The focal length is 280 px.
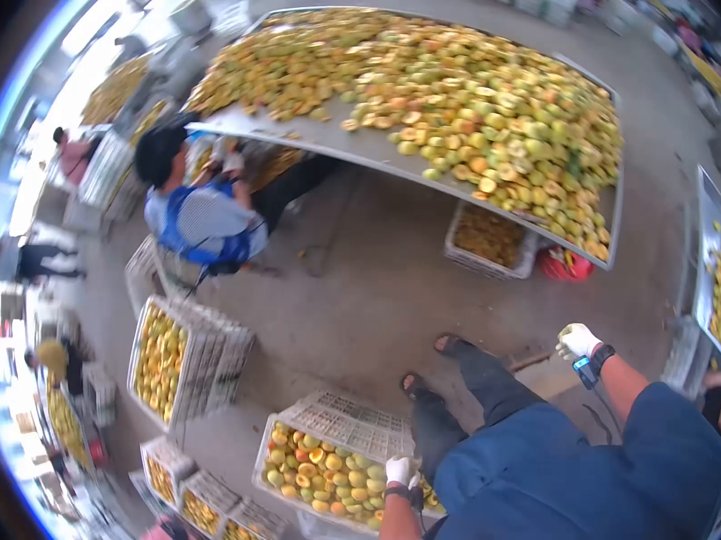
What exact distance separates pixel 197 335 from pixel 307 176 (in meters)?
0.82

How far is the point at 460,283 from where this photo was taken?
46.61 inches

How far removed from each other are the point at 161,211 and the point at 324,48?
985mm

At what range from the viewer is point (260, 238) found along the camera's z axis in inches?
42.66

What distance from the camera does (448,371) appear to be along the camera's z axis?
1.15m

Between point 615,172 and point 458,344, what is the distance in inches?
38.54

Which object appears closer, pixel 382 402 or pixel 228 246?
pixel 228 246

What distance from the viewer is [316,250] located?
1.33 m

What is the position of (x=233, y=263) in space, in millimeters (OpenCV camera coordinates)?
(-550, -29, 1105)

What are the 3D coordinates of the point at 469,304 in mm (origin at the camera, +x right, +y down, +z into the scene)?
(489, 154, 1174)

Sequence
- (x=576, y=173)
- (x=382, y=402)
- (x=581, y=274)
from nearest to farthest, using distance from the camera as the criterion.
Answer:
(x=576, y=173) < (x=581, y=274) < (x=382, y=402)

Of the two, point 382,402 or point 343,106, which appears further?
point 382,402

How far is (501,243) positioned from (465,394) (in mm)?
705

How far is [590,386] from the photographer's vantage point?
1.141ft

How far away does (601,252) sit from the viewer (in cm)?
71.0

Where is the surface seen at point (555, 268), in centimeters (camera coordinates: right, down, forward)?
(83.4, -1.5, 97.5)

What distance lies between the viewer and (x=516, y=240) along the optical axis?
1119mm

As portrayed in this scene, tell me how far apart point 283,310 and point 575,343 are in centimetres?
117.0

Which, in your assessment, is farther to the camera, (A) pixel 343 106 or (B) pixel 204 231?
(A) pixel 343 106

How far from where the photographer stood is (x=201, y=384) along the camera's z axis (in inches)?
37.28

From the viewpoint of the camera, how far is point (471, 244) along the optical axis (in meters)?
1.12

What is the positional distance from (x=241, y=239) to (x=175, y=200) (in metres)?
0.34

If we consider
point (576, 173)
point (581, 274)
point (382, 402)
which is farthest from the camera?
point (382, 402)
